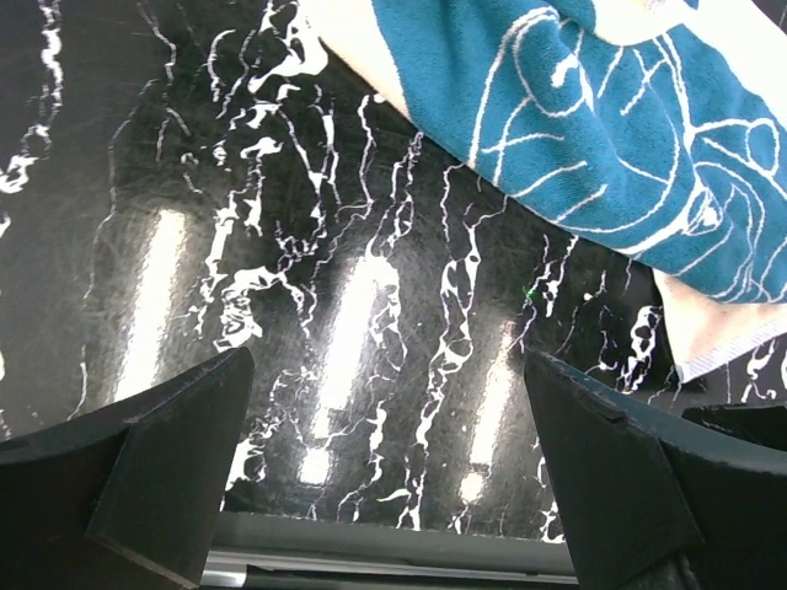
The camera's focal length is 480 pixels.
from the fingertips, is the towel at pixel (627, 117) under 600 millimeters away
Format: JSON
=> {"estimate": true}
